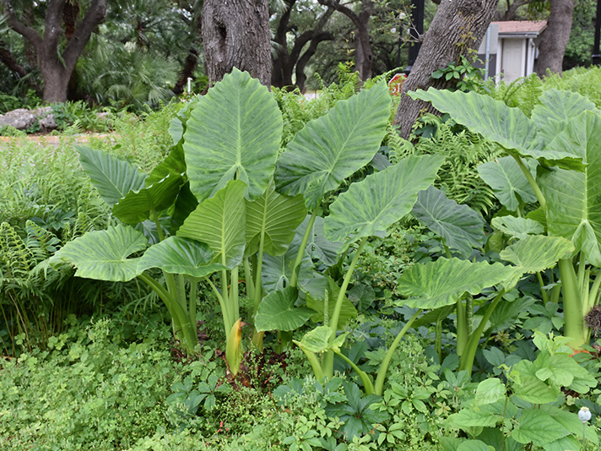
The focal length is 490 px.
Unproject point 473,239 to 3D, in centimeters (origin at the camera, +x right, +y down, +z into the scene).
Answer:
(84, 7, 241)

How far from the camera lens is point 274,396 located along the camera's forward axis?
2.10 meters

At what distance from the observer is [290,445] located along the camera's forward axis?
1884 millimetres

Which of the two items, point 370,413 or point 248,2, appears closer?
point 370,413

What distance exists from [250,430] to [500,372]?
3.74 ft

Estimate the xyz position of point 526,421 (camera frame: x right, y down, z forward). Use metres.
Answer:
(0.77, 0.67, 1.70)

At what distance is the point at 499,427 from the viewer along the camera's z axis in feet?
6.10

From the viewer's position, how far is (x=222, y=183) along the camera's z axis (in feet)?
7.57

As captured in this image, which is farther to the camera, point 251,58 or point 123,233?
point 251,58

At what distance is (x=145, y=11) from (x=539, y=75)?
15.2 meters

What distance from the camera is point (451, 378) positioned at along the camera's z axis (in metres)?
2.09

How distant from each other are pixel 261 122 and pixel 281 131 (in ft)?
0.37

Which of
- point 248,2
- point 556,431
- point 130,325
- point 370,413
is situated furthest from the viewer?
point 248,2

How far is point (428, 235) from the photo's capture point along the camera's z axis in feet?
11.6

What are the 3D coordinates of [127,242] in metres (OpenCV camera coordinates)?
(-0.82, 0.08, 2.31)

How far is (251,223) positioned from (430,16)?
30.4 metres

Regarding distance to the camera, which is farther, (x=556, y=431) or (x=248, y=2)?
(x=248, y=2)

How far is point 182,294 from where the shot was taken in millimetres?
2611

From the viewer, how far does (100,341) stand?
261 cm

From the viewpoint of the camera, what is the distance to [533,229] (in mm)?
2344

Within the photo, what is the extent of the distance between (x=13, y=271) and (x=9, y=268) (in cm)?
4

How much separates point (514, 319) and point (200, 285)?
1954 mm

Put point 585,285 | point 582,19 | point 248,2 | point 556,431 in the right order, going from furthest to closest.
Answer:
point 582,19 > point 248,2 > point 585,285 > point 556,431
